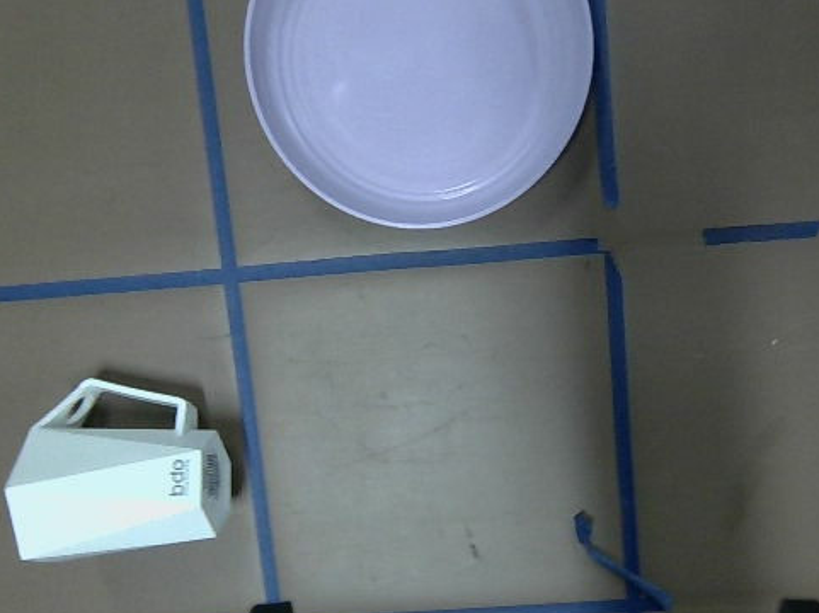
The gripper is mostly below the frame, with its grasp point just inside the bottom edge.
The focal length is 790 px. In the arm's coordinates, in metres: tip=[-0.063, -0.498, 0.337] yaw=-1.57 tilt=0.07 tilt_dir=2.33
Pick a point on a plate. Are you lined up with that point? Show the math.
Plate: pixel (419, 46)
Spot straight below the gripper: (525, 336)
Gap right in the picture ≈ -0.063 m
Gap up in the picture ≈ 0.174 m
Picture right, in the arm's axes = (cos(yaw), sin(yaw)) = (cos(-1.57), sin(-1.57)) = (0.001, -1.000)
Picture up, in the arm's axes = (-sin(yaw), cos(yaw)) = (1.000, 0.001)
Move = gap right × picture right + gap up × picture up = -0.063 × (0.001, -1.000) + 0.174 × (1.000, 0.001) = (0.174, 0.063) m
Target = tip + move = (-0.063, -0.498) + (0.174, 0.063) = (0.111, -0.435) m
Length of the move = √(0.174² + 0.063²) = 0.185 m
Lined up (within 0.02 m)? 0.185 ≥ 0.02, so no
